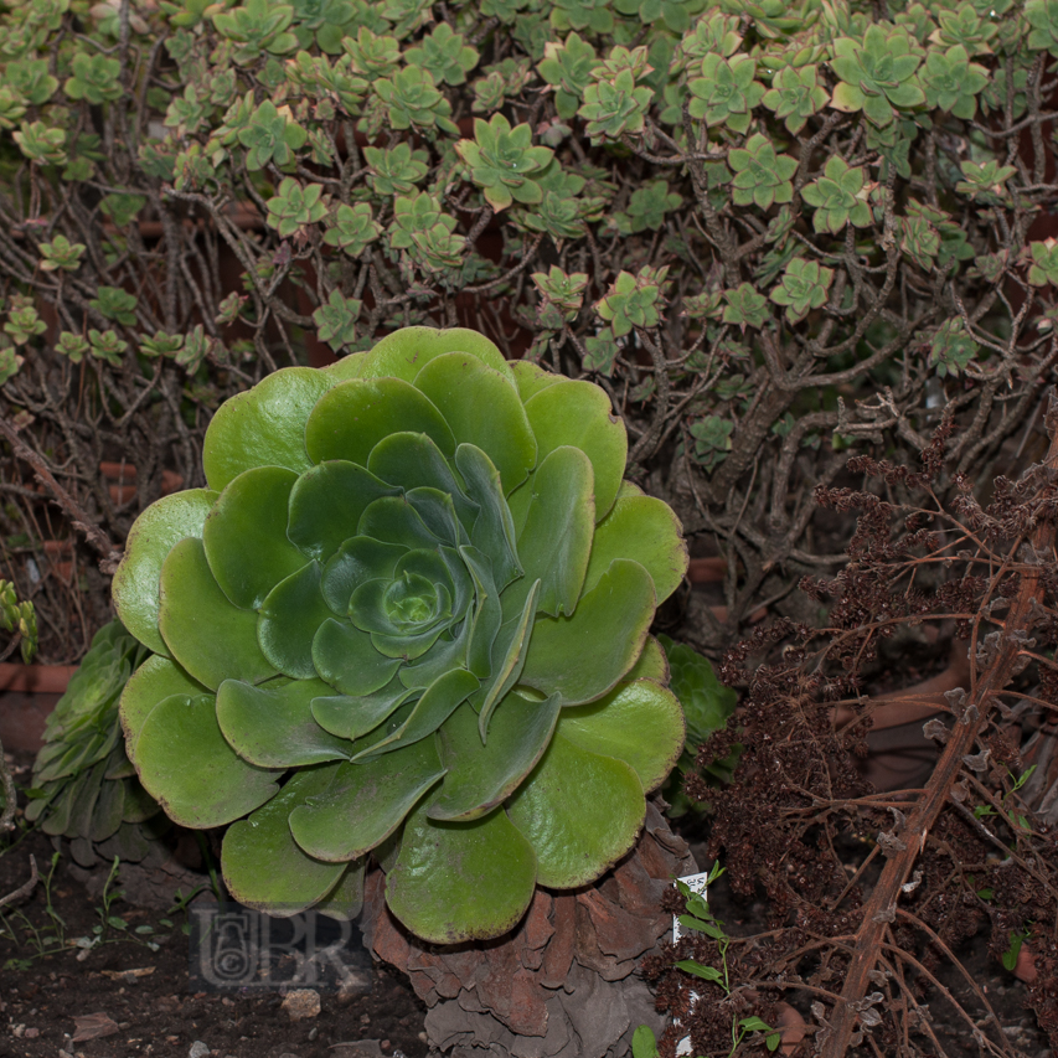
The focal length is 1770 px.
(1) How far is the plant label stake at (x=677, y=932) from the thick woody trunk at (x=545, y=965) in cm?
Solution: Approx. 7.2 cm
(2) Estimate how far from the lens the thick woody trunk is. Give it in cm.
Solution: Approx. 86.4 cm
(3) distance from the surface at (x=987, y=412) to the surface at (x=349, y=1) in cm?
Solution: Approx. 48.6 cm
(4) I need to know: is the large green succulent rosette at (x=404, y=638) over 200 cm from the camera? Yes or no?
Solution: No
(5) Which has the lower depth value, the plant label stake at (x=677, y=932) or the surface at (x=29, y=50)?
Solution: The plant label stake at (x=677, y=932)
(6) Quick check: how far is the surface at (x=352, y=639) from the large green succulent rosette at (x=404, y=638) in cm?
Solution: Approx. 2.8 cm
